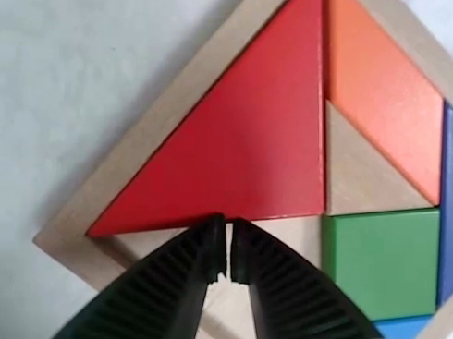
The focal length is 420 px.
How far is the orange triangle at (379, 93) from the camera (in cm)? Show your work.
Physical size: about 2.5 cm
Edge pixels: (350, 120), (413, 63)
Size in the image = sqrt((413 - 350)^2 + (120 - 63)^2) = 85 px
Distance = focal length * physical size / size in the image = 420 * 2.5 / 85 = 12.4 cm
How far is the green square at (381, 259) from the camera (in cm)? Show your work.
Physical size: about 3.5 cm
Edge pixels: (378, 213), (386, 319)
Size in the image = sqrt((386 - 378)^2 + (319 - 213)^2) = 106 px
Distance = focal length * physical size / size in the image = 420 * 3.5 / 106 = 13.9 cm
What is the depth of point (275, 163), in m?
0.122
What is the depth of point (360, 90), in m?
0.122
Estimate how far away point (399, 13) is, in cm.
12.1
